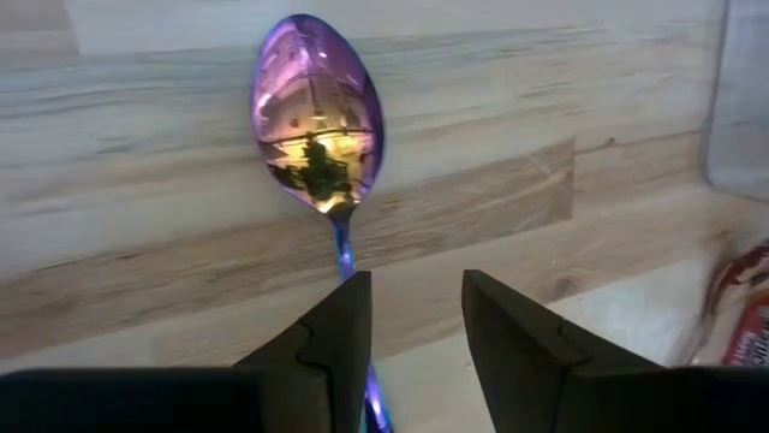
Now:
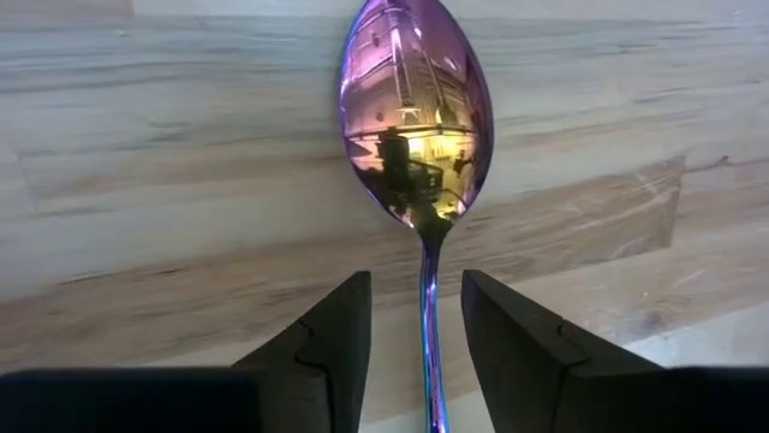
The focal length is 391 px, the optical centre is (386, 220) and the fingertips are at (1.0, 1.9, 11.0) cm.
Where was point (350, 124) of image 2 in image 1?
[269, 131]
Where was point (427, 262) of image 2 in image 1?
[338, 239]
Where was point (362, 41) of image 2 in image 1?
[272, 63]
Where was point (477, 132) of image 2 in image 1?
[375, 131]
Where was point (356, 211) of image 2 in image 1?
[280, 200]
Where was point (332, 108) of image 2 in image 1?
[249, 119]
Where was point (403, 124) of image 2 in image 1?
[315, 129]
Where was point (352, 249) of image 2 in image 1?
[282, 232]
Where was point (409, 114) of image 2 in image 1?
[320, 121]
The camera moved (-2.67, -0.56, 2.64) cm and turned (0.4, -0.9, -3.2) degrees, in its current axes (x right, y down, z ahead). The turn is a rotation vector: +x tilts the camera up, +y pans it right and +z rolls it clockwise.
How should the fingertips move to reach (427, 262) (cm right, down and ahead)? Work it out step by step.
Same point in image 1: (338, 239)
Lens distortion: small
Corrected for the turn = (338, 239) rotated by (-0.4, 0.9, 3.2) degrees = (343, 239)
Disparity in x = 343 - 427 = -84 px
Pixels from centre = 343 - 386 = -43 px
Depth = (focal length · move right - pixels from centre · move ahead) / disparity = (391 · (-2.67) - (-43) · 2.64) / (-84) = (-1043.97 - (-113.52)) / (-84) = -930.45 / (-84) = 11.1 cm
Right of the camera = (x - centre x) · depth / focal length = (427 - 386) · 11.1 / 391 = 1.2 cm
Down from the camera = (y - centre y) · depth / focal length = (262 - 220) · 11.1 / 391 = 1.2 cm
Offset = (right, down, depth) - fingertips = (1.2, 1.2, 11.1) - (1.0, 1.9, 11.0) = (0.2, -0.7, 0.1) cm
Would the fingertips close on that exact spot? yes
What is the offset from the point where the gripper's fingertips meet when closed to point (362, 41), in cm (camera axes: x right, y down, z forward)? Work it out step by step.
Same point in image 1: (272, 63)
Lens distortion: small
Corrected for the turn = (272, 63) rotated by (-0.4, 0.9, 3.2) degrees = (288, 61)
Disparity in x = 288 - 362 = -74 px
Pixels from centre = 288 - 386 = -98 px
Depth = (focal length · move right - pixels from centre · move ahead) / disparity = (391 · (-2.67) - (-98) · 2.64) / (-74) = (-1043.97 - (-258.72)) / (-74) = -785.25 / (-74) = 10.6 cm
Right of the camera = (x - centre x) · depth / focal length = (362 - 386) · 10.6 / 391 = -0.7 cm
Down from the camera = (y - centre y) · depth / focal length = (41 - 220) · 10.6 / 391 = -4.9 cm
Offset = (right, down, depth) - fingertips = (-0.7, -4.9, 10.6) - (1.0, 1.9, 11.0) = (-1.7, -6.8, -0.4) cm
Would the fingertips close on that exact spot? no
